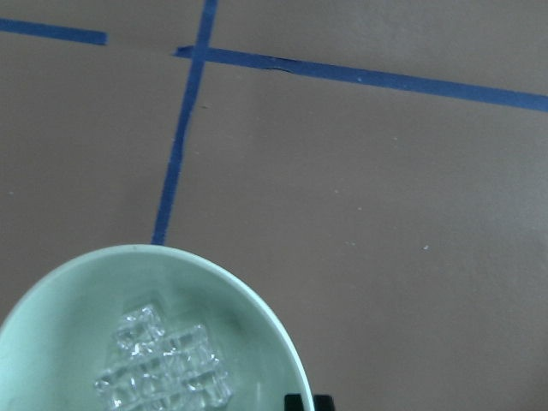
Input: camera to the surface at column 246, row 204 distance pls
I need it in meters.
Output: Roughly 0.272m from the viewpoint.
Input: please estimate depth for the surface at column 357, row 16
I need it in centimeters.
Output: 26.9cm or so.
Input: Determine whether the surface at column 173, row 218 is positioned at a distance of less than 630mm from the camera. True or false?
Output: True
